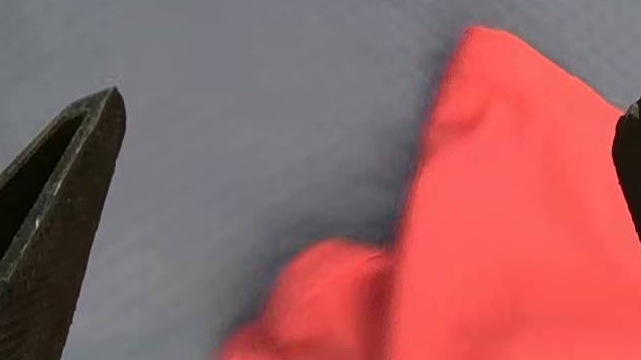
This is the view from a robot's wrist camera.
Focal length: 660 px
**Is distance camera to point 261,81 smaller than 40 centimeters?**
Yes.

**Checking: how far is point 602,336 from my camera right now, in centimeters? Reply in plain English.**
The depth of point 602,336 is 21.8 centimeters.

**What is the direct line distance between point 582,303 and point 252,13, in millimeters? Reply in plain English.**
Between point 582,303 and point 252,13, the distance is 146 millimeters.

